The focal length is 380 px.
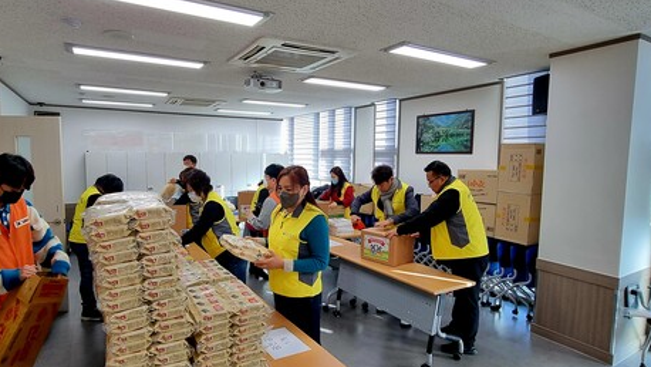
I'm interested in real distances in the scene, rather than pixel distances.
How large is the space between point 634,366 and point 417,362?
1907 mm

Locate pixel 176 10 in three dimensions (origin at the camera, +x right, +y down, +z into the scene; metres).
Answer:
(-1.01, -1.17, 2.49)

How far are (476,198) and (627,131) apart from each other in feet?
5.75

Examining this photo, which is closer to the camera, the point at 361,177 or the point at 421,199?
the point at 421,199

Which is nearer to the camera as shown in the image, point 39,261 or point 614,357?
point 39,261

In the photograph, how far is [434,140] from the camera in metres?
6.03

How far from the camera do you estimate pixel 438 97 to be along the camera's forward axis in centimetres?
593

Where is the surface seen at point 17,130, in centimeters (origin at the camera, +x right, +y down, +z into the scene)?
(-344, -59, 398)

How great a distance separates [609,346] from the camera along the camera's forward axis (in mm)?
3443

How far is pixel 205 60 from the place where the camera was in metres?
3.82

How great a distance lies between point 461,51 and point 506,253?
2461mm

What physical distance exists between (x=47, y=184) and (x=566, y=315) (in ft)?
18.4

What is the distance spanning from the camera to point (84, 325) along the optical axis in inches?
148

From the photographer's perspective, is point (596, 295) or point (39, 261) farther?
point (596, 295)

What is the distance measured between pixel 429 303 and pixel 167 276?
96.3 inches

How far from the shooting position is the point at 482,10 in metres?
2.61

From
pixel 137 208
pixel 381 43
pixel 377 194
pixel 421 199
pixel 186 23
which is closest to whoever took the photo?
pixel 137 208

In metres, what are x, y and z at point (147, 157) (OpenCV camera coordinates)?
(-3.79, -0.56, 7.72)

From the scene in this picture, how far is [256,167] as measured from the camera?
9.18m

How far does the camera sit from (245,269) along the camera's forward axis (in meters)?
3.48

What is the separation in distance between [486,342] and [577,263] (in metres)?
1.12

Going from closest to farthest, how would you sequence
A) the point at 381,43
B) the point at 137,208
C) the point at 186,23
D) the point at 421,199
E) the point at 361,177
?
1. the point at 137,208
2. the point at 186,23
3. the point at 381,43
4. the point at 421,199
5. the point at 361,177

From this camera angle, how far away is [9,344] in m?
1.59
